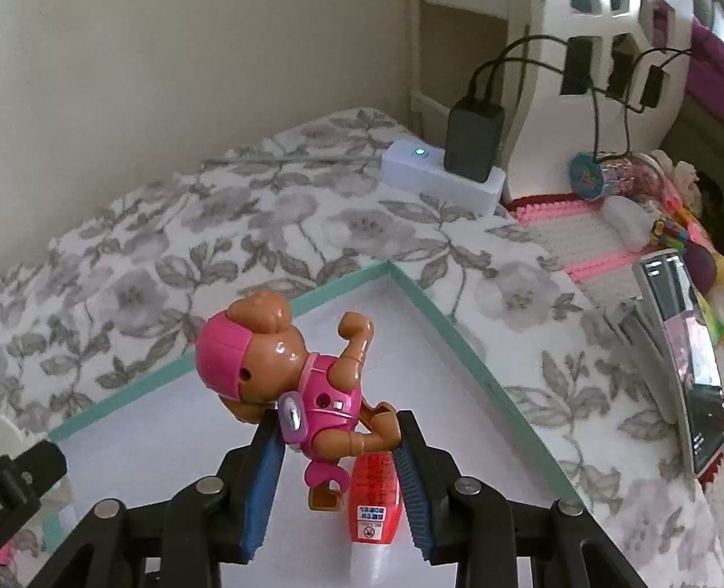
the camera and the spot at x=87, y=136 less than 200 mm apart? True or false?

False

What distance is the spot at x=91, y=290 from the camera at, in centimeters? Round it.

28 cm

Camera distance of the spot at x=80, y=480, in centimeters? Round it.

16 cm

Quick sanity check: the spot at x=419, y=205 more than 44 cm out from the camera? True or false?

False

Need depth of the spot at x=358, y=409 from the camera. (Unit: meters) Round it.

0.11 m

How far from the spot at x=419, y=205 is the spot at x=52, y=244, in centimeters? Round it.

47 cm

